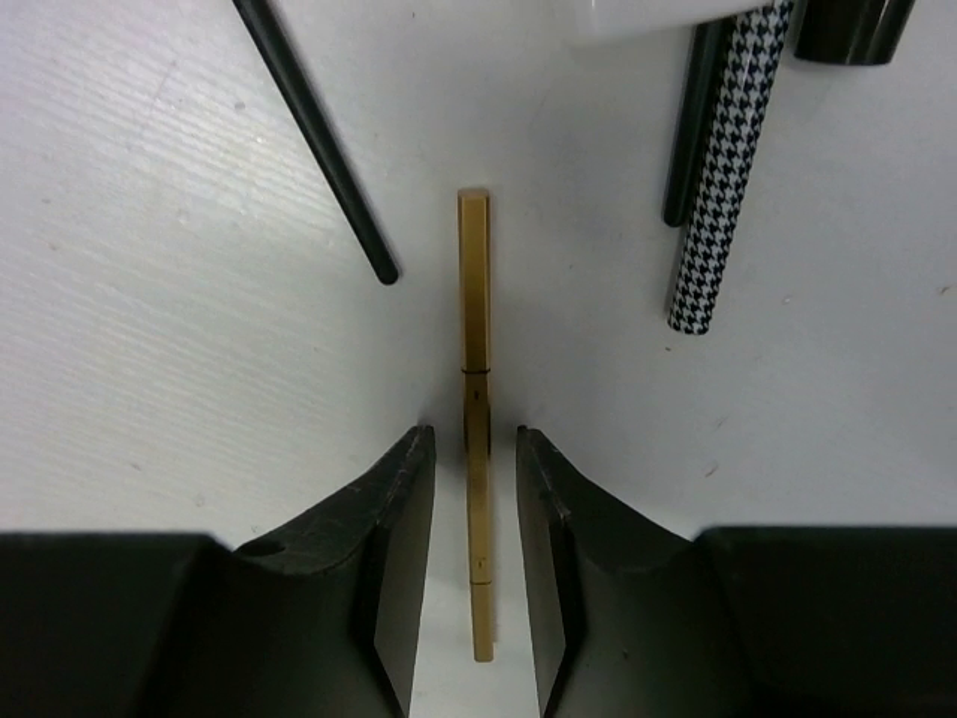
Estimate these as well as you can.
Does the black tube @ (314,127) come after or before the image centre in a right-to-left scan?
after
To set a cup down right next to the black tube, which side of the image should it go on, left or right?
left
